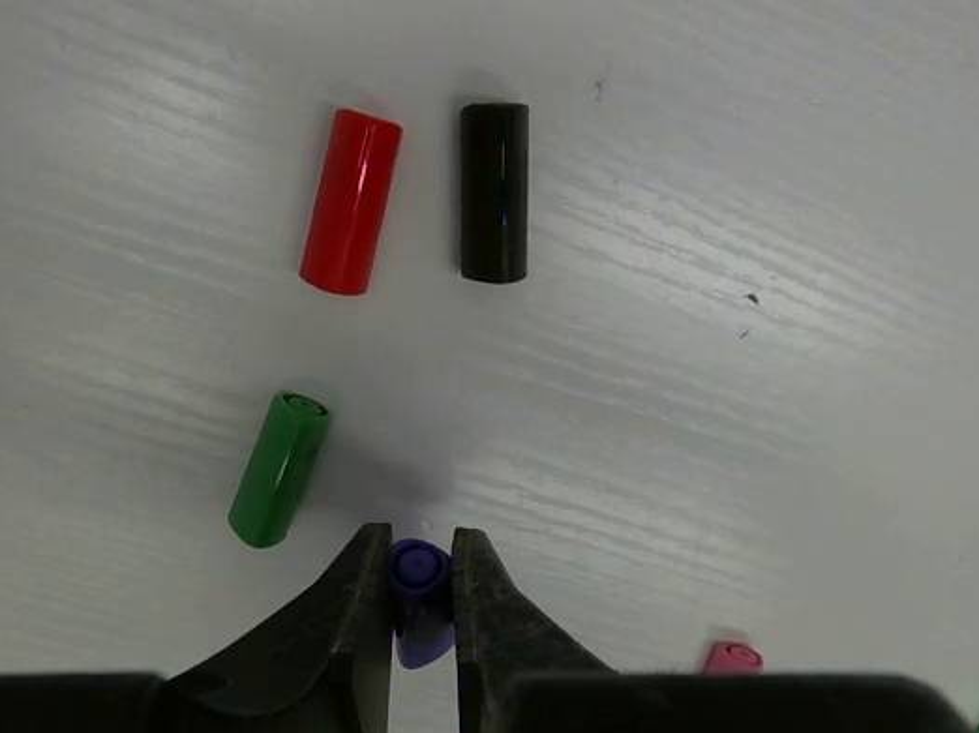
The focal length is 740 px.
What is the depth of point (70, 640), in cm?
16.1
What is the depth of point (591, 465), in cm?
16.2
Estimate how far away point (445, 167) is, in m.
0.13
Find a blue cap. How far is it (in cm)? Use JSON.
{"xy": [421, 567], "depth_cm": 13.5}
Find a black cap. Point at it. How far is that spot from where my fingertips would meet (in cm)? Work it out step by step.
Where the fingertips would meet: at (424, 540), depth ≈ 14.9 cm
Black cap: at (492, 126), depth ≈ 12.6 cm
Ahead = object depth − fingertip depth = 12.6 − 14.9 = -2.3 cm
Right of the fingertips ≈ 1.2 cm
Down from the fingertips ≈ -7.4 cm
Straight-line distance = √(ahead² + right² + down²) = √((-2.3)² + 1.2² + (-7.4)²) = 7.8 cm
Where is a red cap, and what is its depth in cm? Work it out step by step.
Pixel: (362, 145)
Opposite edges: (331, 291), (370, 117)
Size in the image = √((370 − 331)² + (291 − 117)²) = 178 px
Physical size ≈ 3.0 cm
Distance = focal length × physical size / size in the image = 740 × 3.0 / 178 = 12.5 cm
